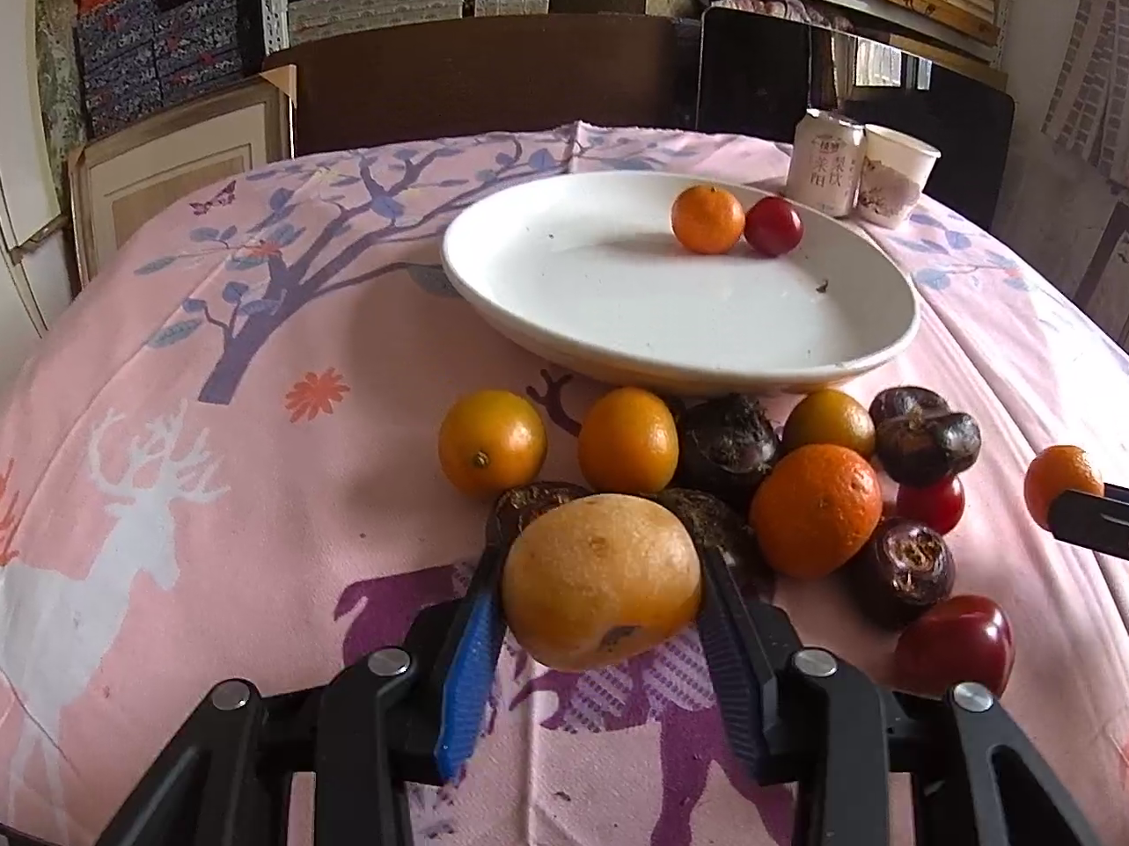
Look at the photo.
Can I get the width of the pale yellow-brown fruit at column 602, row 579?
4.0 cm.

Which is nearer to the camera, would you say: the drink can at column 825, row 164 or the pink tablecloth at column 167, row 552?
The pink tablecloth.

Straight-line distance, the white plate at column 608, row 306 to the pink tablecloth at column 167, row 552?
23.3 cm.

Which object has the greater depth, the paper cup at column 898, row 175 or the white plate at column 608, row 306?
The paper cup.

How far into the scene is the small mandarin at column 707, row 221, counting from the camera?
30.3 cm.

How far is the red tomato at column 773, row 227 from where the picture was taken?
31.2 cm.

